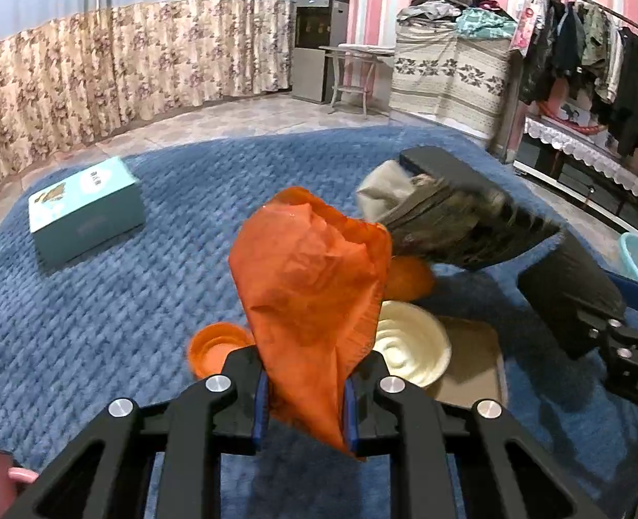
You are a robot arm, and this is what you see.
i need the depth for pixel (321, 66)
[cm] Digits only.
242.8
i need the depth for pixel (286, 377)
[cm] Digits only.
8.3
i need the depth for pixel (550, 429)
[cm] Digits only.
14.7
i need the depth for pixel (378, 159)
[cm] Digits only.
39.5
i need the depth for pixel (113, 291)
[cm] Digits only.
20.6
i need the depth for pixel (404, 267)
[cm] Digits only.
20.5
